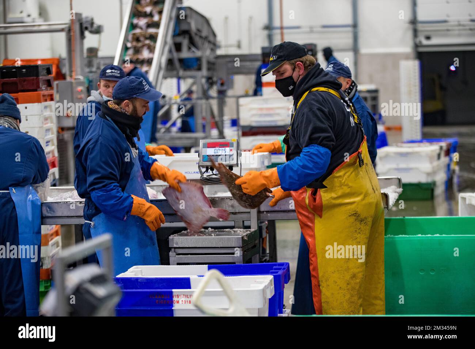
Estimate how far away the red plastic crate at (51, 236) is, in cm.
542.6
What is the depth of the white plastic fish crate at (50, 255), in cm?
537.9
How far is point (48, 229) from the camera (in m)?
5.35
